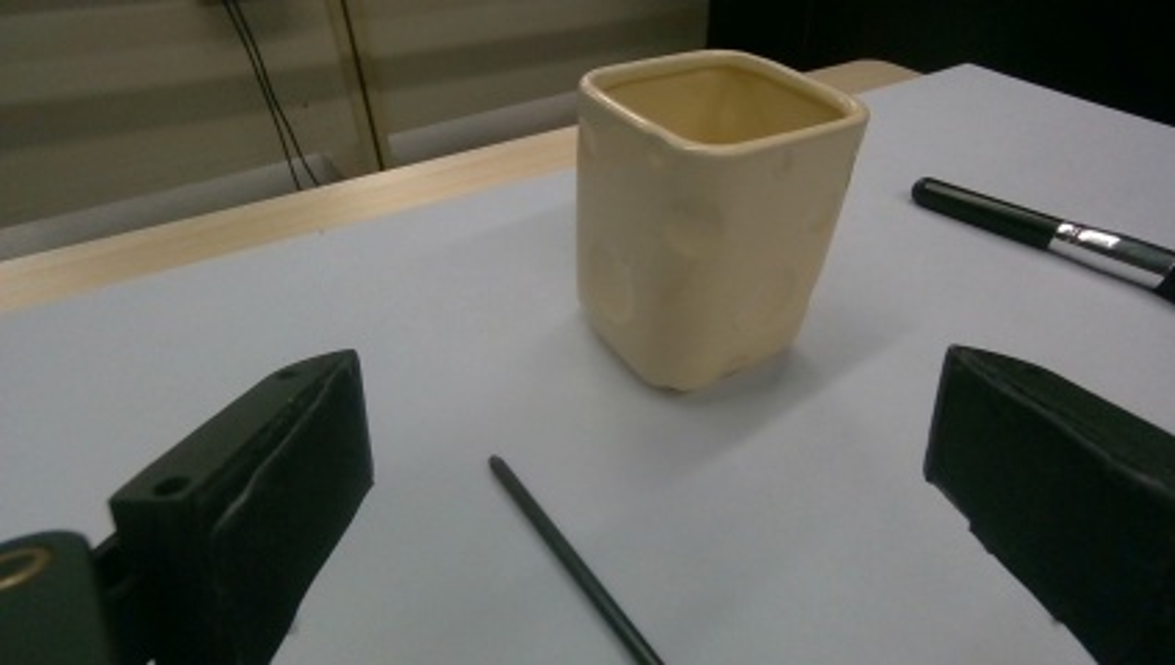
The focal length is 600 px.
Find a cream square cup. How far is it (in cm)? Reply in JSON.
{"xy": [732, 270], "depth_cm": 20.3}
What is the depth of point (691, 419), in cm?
24.0
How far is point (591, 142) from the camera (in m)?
0.214
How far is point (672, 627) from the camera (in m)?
0.179
